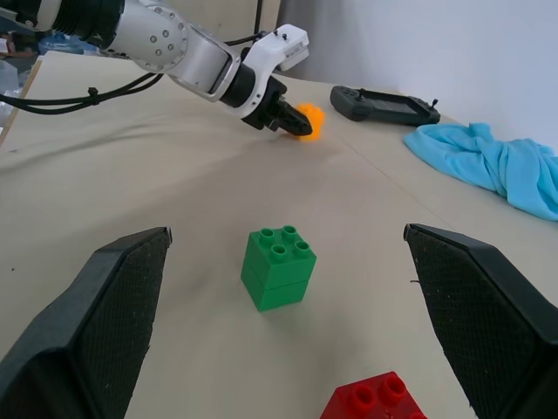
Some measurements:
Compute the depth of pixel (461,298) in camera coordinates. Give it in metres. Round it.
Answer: 0.08 m.
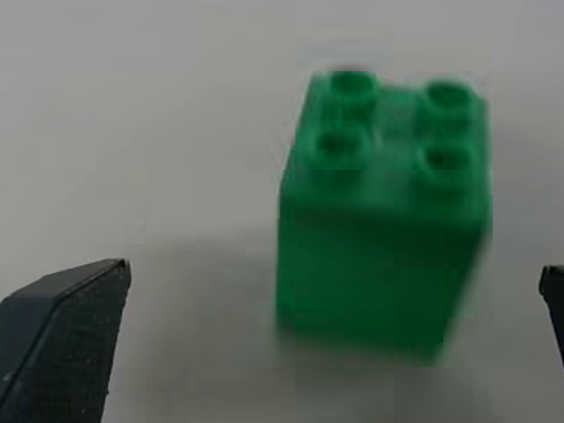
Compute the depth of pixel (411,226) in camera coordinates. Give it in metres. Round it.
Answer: 0.09 m.
